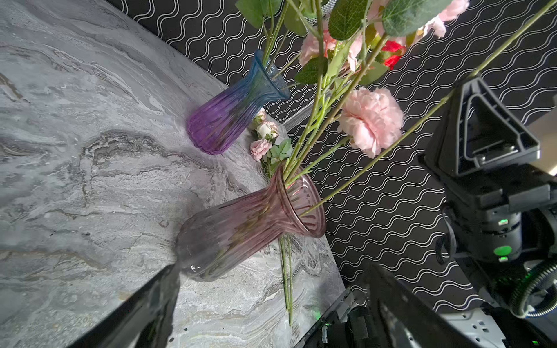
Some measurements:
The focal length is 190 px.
Going 0.2 metres along the direction the fingers point: short of the purple vase at (229, 231) still? Answer yes or no.
No
What left-right shift would put the TCP in line with the purple vase at (229, 231), in metres?
0.060 metres to the left
